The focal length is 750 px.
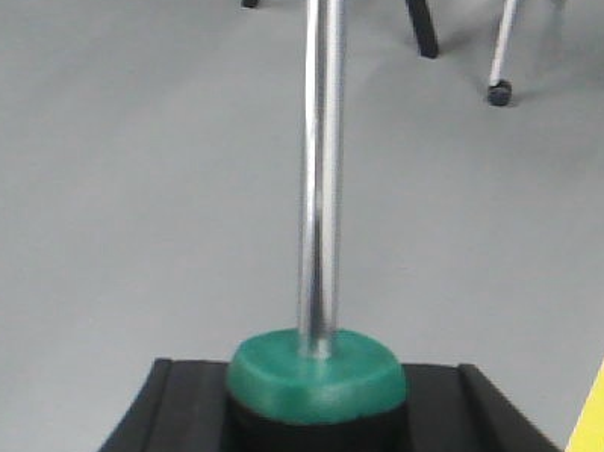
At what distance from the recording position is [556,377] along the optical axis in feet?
4.179

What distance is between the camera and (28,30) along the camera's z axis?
82.18 inches

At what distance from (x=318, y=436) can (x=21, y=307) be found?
148.9 centimetres

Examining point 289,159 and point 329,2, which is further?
point 289,159

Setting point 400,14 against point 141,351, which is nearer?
point 141,351

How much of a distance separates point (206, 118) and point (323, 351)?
1.718m

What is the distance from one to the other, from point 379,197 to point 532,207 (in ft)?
1.015

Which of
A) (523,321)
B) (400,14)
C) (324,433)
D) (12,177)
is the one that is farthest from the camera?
(400,14)

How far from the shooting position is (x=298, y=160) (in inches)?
63.99

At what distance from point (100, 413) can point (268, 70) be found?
948 millimetres

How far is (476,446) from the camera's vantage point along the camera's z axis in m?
0.096

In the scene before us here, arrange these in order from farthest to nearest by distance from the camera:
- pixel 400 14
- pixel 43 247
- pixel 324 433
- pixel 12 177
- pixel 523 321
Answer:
pixel 400 14, pixel 12 177, pixel 43 247, pixel 523 321, pixel 324 433

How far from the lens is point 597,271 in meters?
1.402

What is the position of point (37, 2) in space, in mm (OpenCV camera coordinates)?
(-756, -642, 2179)

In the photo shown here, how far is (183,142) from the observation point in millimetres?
1740

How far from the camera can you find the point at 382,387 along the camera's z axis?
101mm

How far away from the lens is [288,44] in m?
1.941

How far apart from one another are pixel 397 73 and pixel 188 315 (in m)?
0.802

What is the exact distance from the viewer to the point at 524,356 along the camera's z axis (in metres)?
1.304

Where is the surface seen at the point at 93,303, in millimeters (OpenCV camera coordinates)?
(-403, 149, 1470)

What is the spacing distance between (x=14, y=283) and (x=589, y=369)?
43.05 inches

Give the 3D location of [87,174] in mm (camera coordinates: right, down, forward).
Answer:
(-481, -116, 1700)
